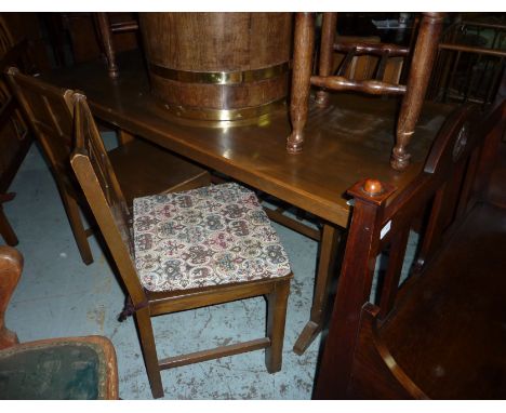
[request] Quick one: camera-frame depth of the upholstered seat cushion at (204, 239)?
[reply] It's about 58.6 in away.
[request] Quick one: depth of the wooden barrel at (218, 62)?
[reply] It's about 57.1 in away.
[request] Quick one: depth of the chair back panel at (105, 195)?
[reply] It's about 50.9 in away.
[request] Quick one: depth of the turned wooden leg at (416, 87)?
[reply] It's about 46.8 in away.
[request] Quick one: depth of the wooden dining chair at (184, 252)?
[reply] It's about 57.2 in away.
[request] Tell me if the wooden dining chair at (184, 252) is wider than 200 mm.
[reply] Yes
